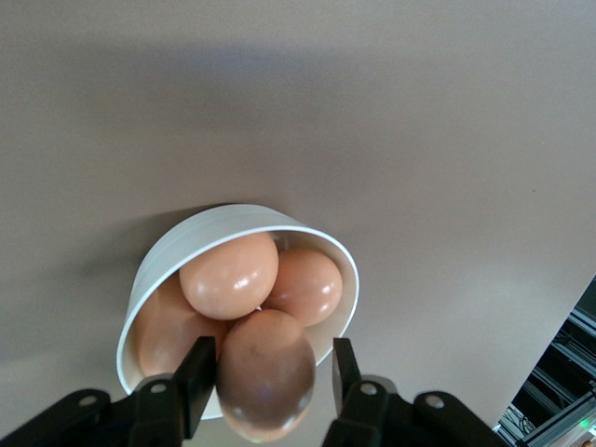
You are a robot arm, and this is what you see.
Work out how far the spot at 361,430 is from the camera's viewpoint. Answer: Approx. 8.9 cm
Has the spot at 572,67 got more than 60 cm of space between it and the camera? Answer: No
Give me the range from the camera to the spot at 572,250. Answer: Approx. 43.4 cm
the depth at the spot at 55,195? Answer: Approx. 14.3 cm
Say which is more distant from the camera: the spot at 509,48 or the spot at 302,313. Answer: The spot at 509,48
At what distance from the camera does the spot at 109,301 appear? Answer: Approx. 17.7 cm
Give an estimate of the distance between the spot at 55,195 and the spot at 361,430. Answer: Approx. 14.1 cm
